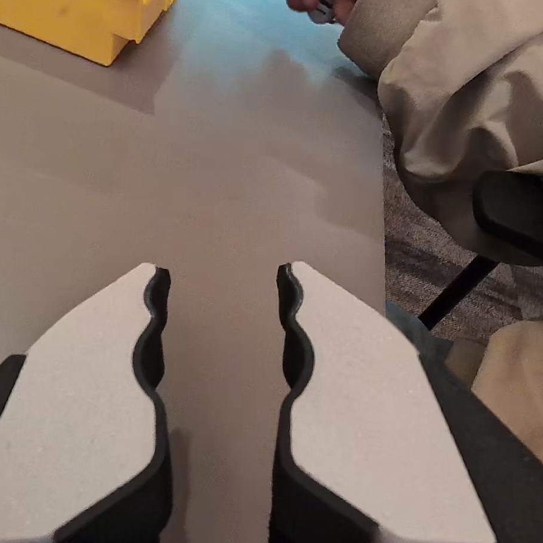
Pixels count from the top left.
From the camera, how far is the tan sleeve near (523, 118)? Roughly 37.5 centimeters
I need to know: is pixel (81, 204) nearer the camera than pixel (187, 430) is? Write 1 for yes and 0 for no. 0
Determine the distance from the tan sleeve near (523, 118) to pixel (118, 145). Roughly 28.9 centimeters
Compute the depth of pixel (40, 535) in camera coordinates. Roughly 5.7 centimeters
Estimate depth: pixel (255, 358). Roughly 21.9 centimeters
